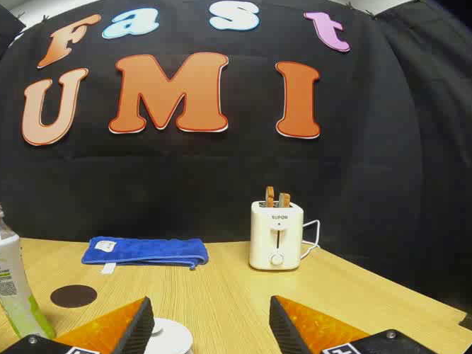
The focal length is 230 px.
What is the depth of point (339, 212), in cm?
73.1
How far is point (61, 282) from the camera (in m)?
0.371
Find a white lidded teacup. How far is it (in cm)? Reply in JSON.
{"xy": [165, 345], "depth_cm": 17.0}
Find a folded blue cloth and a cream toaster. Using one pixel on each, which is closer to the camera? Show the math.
Folded blue cloth: at (146, 251), depth ≈ 55.5 cm
Cream toaster: at (277, 234), depth ≈ 47.9 cm
Depths: 47.9 < 55.5
Closer to the camera: cream toaster
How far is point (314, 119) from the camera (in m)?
0.655
